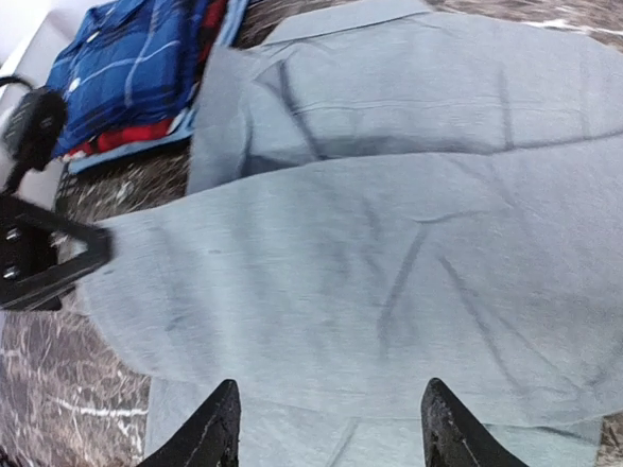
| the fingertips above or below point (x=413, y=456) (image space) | Above. |
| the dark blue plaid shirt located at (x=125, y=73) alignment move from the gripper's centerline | 19 centimeters left and 8 centimeters up. |
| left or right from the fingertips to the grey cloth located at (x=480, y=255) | Right. |
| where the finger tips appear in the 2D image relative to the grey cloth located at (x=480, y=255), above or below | Below. |
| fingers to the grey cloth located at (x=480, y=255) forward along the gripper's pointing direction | 11 centimeters. |
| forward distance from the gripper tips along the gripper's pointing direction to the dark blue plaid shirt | 25 centimeters. |
